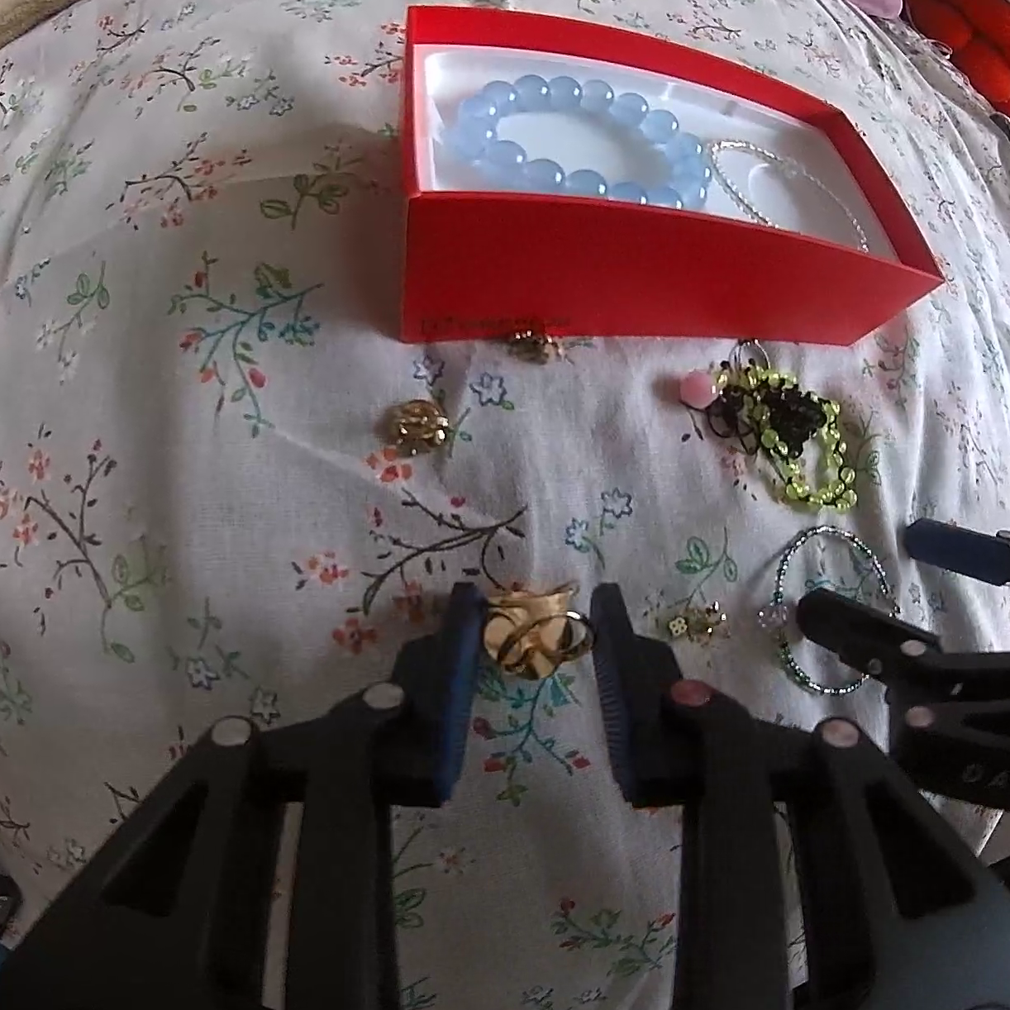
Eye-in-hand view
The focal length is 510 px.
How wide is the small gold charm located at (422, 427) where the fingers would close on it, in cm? 1.4
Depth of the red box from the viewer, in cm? 10.5
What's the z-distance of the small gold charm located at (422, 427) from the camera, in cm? 12.8
